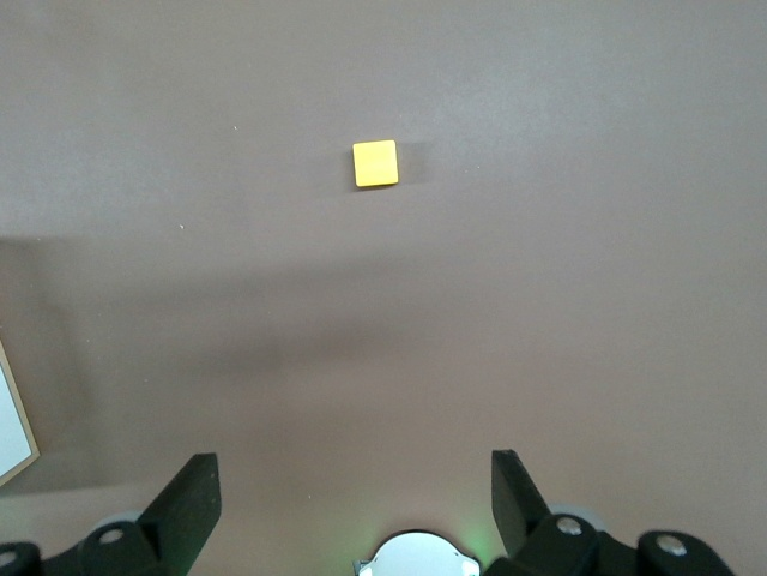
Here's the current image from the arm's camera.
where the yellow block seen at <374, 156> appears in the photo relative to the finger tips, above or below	above
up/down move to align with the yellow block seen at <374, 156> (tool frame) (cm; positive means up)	17.2
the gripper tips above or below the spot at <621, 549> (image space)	above
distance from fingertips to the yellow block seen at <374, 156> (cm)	44.8
